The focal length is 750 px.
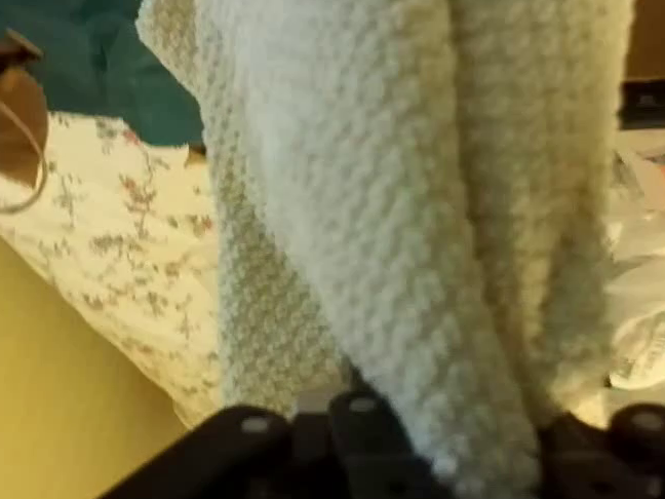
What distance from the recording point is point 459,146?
0.429 feet

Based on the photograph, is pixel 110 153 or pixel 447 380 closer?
pixel 447 380

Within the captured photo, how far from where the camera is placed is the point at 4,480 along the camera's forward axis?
46.46 inches

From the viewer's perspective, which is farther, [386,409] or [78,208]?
[78,208]

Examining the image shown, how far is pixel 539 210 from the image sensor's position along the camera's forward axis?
5.18 inches

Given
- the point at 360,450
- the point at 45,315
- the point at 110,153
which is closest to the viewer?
the point at 360,450

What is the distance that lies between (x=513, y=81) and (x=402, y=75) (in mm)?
18

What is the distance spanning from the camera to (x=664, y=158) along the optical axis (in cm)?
75.5

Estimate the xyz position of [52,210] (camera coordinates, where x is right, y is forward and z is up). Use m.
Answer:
(-0.383, 1.007, 0.053)

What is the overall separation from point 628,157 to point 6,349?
3.154 ft

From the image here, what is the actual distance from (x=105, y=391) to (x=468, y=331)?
145.9 centimetres

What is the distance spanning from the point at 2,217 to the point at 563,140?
3.415 feet

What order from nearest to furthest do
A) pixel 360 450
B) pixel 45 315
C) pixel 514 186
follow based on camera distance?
pixel 360 450
pixel 514 186
pixel 45 315

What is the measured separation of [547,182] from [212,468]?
0.073 meters

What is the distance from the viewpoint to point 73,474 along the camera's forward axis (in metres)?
1.363

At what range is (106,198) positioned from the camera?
3.180 feet

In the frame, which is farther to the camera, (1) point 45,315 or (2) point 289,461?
(1) point 45,315

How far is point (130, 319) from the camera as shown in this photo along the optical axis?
1245 millimetres

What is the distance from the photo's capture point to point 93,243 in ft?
3.490

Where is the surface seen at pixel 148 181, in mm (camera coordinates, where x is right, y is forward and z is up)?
(-230, 926, 85)

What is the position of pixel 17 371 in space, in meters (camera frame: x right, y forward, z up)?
(-0.529, 1.221, -0.204)

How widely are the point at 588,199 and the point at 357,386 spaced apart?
5.1 centimetres

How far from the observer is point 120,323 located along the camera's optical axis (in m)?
1.265
